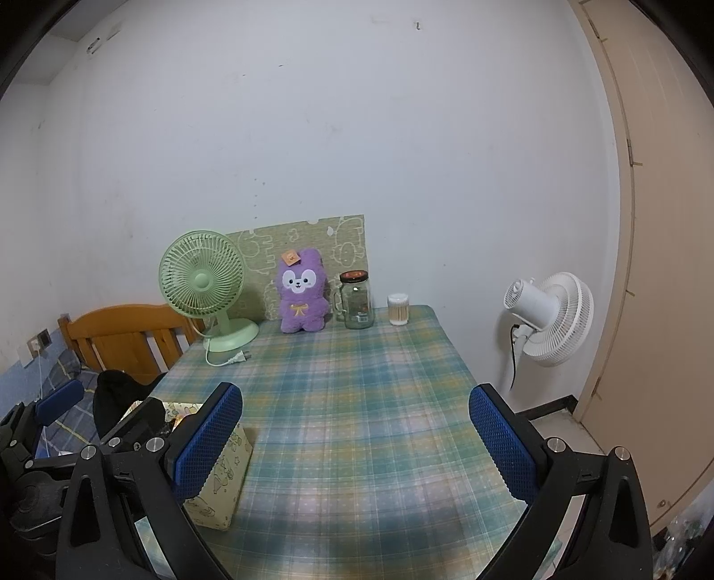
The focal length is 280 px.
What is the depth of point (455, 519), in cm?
23.6
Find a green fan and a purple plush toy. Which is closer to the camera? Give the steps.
Green fan: at (201, 276), depth ~ 54.9 cm
Purple plush toy: at (301, 283), depth ~ 70.5 cm
Depths: 54.9 < 70.5
Answer: green fan
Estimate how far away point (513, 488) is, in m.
0.063
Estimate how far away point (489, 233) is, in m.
0.743
